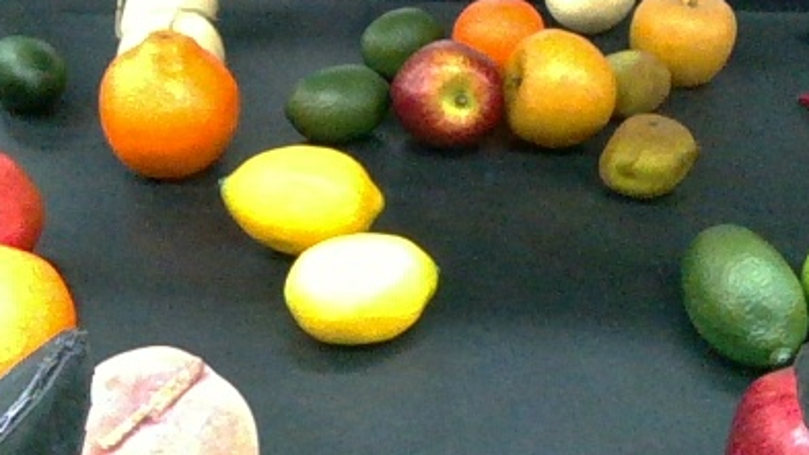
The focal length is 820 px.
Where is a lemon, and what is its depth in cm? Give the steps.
Position in the image: (361, 289)
Edge pixels: (285, 289), (437, 289)
Span in pixels = 437 − 285 = 152 px
True span ≈ 8.6 cm
Depth = focal length × true span / span in pixels = 820 × 8.6 / 152 = 46.4 cm
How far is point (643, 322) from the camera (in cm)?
46.6
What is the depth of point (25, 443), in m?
0.082
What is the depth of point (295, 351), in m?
0.445
